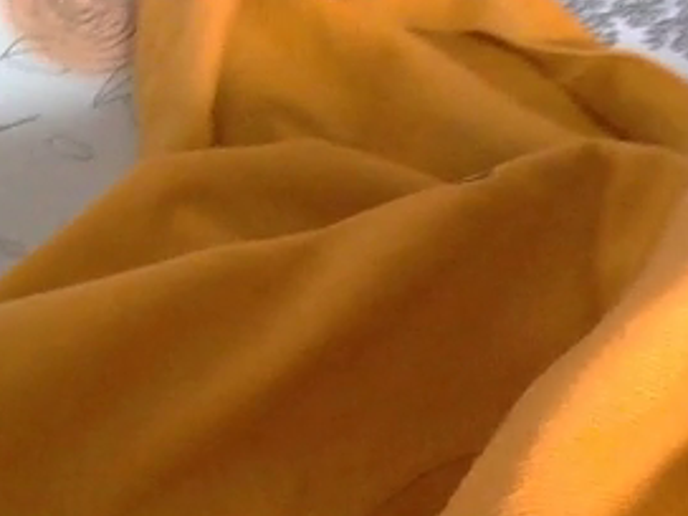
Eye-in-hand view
**How far apart, point to point, are point (357, 378) and the t-shirt at (327, 373)? Answer in metres.**
roughly 0.006 m

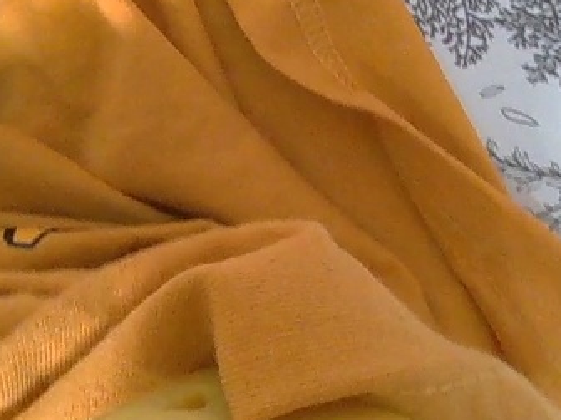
**How far apart, point to point, are the t-shirt at (191, 66) and point (319, 186)? Answer in metres.**
roughly 0.046 m

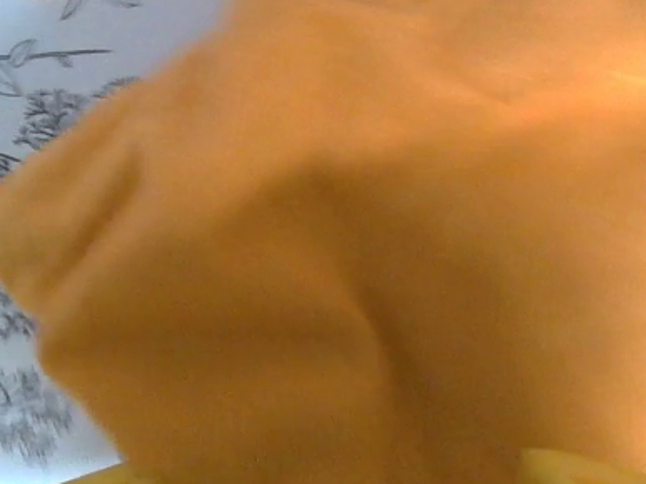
**How far apart, point to point, are point (344, 20) and the shirt at (501, 226)? Answer in metres.**
roughly 0.048 m

